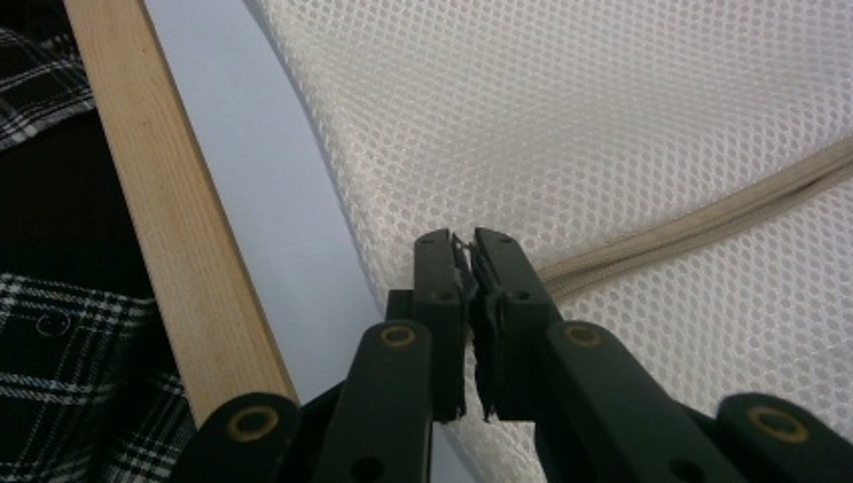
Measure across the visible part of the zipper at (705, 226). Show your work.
Physical size ≈ 1.1 cm
Opposite edges: (698, 209), (712, 243)
Size in pixels = √((712 - 698)² + (243 - 209)²) = 37 px
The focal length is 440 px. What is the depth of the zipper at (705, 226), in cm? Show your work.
Distance from the camera = focal length · physical size / size in pixels = 440 · 1.1 / 37 = 13.1 cm
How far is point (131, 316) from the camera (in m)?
0.170
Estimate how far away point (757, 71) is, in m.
0.154
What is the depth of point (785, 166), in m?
0.142
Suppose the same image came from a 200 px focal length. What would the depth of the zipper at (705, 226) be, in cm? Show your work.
Distance from the camera = focal length · physical size / size in pixels = 200 · 1.1 / 37 = 5.9 cm
